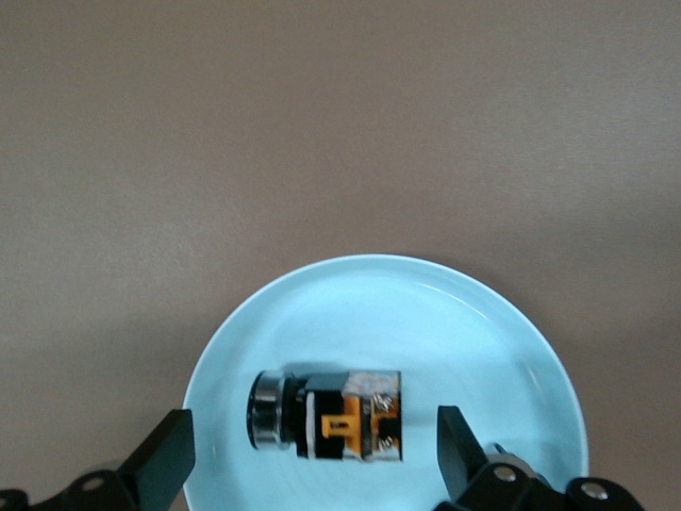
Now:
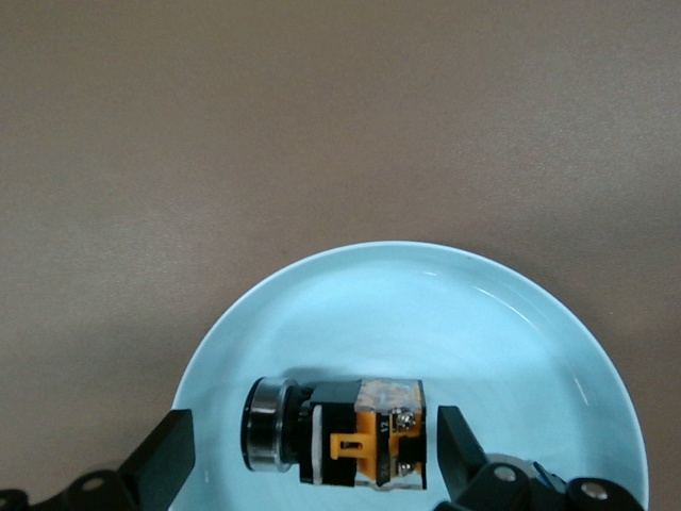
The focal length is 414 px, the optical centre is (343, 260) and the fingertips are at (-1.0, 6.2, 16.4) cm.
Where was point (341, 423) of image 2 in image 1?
[331, 406]
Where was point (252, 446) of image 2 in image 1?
[256, 428]
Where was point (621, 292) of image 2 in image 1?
[572, 299]
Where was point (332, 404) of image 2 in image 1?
[323, 391]
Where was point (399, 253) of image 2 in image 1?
[382, 264]
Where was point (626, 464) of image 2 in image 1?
[570, 444]
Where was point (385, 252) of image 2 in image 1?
[370, 263]
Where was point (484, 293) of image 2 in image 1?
[456, 299]
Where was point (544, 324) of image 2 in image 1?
[506, 327]
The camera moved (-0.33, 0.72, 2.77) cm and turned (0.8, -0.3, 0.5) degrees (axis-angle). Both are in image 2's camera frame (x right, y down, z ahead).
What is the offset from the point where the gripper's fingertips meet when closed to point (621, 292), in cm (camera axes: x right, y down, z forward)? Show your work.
Same point in image 1: (572, 299)
Lens distortion: small
With the camera's turn undone = (572, 299) rotated by (-0.8, 0.3, -0.5) degrees = (576, 303)
Shift in x = 576 - 621 = -45 px
Pixels from centre = 576 - 343 = 233 px
Depth = (focal length * move right - pixels from centre * move ahead) / shift = (414 * (-0.33) - 233 * 2.77) / (-45) = (-136.62 - 645.41) / (-45) = -782.03 / (-45) = 17.4 cm
Right of the camera = (x - centre x) * depth / focal length = (621 - 343) * 17.4 / 414 = 11.7 cm
Down from the camera = (y - centre y) * depth / focal length = (292 - 260) * 17.4 / 414 = 1.3 cm
From the fingertips = (right, down, depth) - fingertips = (11.7, 1.3, 17.4) - (-1.0, 6.2, 16.4) = (12.7, -4.9, 1.0) cm
Would closing now pinch that exact spot? no
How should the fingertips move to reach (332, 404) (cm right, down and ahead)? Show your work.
Same point in image 1: (323, 391)
Lens distortion: small
With the camera's turn undone = (323, 391) rotated by (-0.8, 0.3, -0.5) degrees = (326, 398)
Shift in x = 326 - 332 = -6 px, too small to triangulate
Estimated depth ≈ 14.7 cm
Right of the camera = (x - centre x) * depth / focal length = (332 - 343) * 14.7 / 414 = -0.4 cm
Down from the camera = (y - centre y) * depth / focal length = (404 - 260) * 14.7 / 414 = 5.1 cm
From the fingertips = (right, down, depth) - fingertips = (-0.4, 5.1, 14.7) - (-1.0, 6.2, 16.4) = (0.6, -1.1, -1.7) cm
Would closing now pinch that exact spot? maybe
